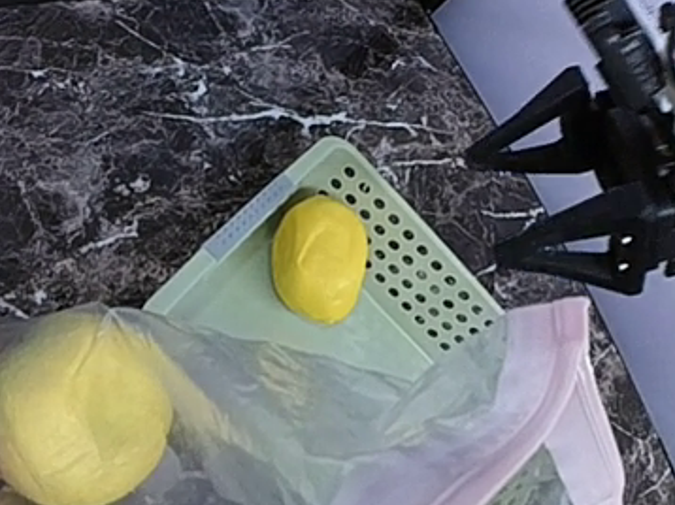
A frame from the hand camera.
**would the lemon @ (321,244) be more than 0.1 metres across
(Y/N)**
N

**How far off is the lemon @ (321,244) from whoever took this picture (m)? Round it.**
I'd estimate 0.41 metres.

